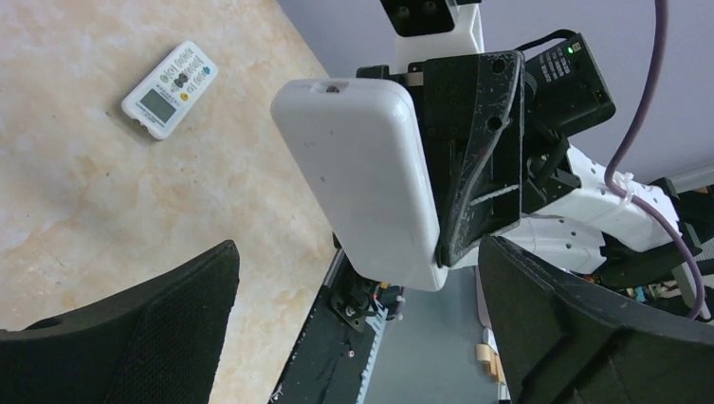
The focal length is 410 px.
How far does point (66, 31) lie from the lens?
1.213 ft

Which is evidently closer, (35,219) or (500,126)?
(500,126)

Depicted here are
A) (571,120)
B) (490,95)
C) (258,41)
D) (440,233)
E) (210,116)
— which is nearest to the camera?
(440,233)

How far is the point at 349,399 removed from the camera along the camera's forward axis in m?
0.502

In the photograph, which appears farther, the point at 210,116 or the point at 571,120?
the point at 210,116

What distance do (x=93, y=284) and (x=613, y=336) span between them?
1.195ft

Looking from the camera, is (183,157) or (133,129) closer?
(133,129)

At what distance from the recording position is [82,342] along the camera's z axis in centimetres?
6.5

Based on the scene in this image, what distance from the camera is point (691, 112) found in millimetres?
633

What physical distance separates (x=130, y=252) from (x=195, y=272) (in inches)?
11.53

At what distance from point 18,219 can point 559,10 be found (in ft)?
2.276

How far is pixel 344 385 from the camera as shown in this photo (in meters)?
0.503

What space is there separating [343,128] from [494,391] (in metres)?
0.860

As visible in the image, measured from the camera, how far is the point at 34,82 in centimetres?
33.7

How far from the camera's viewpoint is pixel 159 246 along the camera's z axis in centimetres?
38.0

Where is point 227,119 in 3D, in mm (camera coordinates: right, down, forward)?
(-155, -98, 491)

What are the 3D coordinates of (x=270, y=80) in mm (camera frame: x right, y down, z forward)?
(-122, -173, 578)

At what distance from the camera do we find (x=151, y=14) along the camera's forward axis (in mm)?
450

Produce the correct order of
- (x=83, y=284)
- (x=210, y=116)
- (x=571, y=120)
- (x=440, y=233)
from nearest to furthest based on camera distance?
(x=440, y=233), (x=571, y=120), (x=83, y=284), (x=210, y=116)

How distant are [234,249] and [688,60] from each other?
73.3 cm

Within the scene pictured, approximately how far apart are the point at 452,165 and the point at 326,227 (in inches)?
13.69

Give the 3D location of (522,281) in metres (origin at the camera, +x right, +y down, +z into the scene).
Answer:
(0.045, 0.021, 0.110)

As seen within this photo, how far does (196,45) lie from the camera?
1.601 ft
